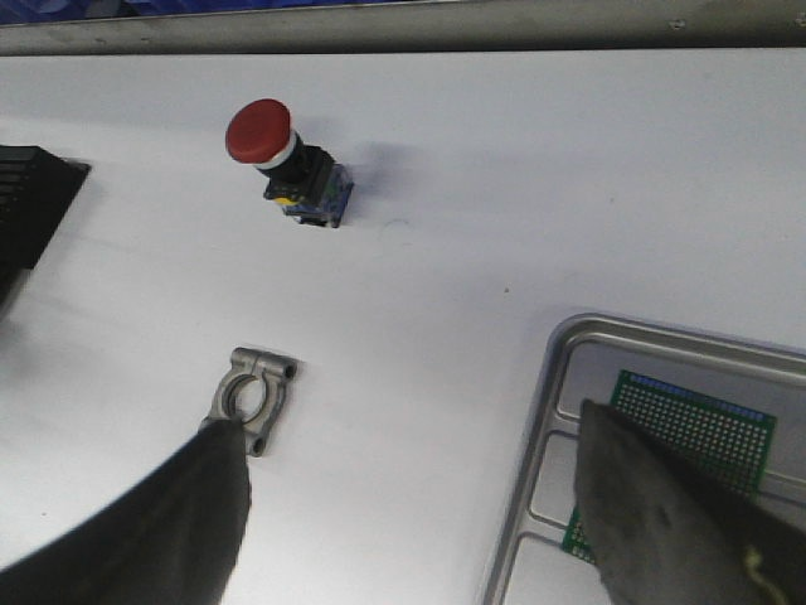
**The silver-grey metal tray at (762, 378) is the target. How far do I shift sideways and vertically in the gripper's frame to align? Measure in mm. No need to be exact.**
right by 142 and down by 51

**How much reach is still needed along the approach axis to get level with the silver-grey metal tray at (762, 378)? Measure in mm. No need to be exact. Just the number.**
126

